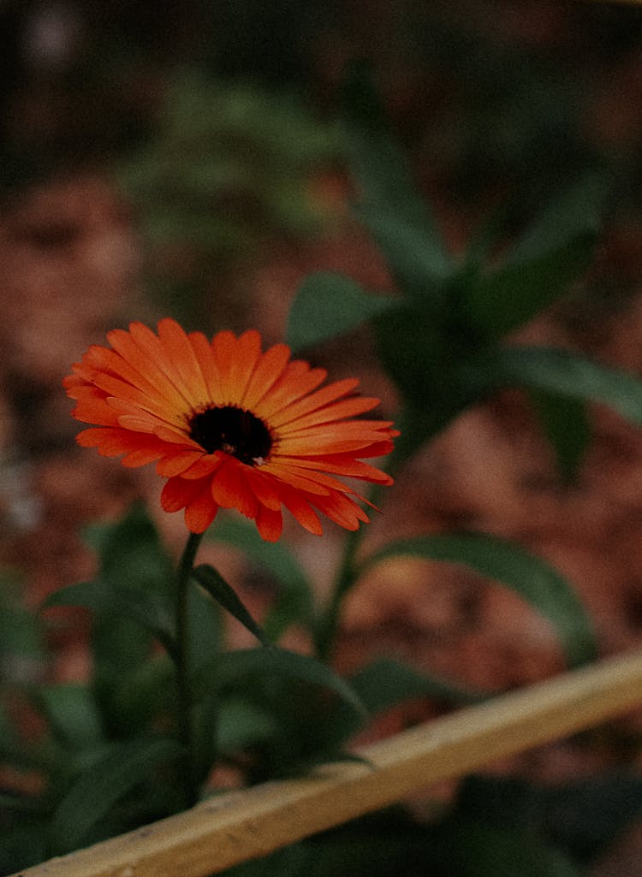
the green leaf at 391,192 depth estimate	32.6 cm
distance the orange petal at 316,400 to the flower stem at 183,667	5.8 cm
longest side of the dark brown flower center at 232,433	1.5 cm
Distance (the green leaf at 391,192, the dark brown flower center at 232,433)	13.3 cm
